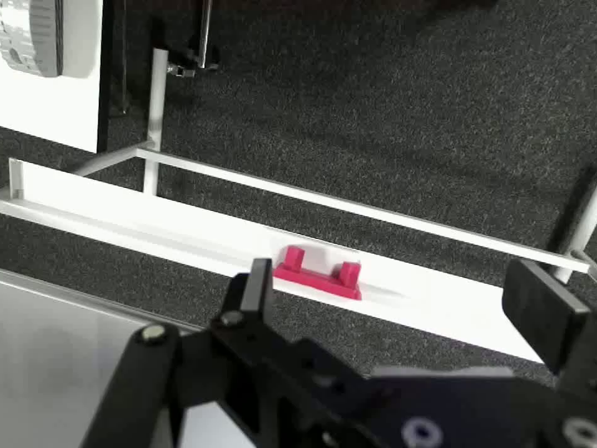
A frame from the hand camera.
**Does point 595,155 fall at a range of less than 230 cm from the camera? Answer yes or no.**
Yes

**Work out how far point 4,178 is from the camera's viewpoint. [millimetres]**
1601 mm

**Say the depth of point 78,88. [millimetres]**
602 mm

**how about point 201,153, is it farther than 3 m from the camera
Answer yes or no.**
No

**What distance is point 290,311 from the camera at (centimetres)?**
156.8 cm

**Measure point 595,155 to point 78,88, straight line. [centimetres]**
129.3 cm

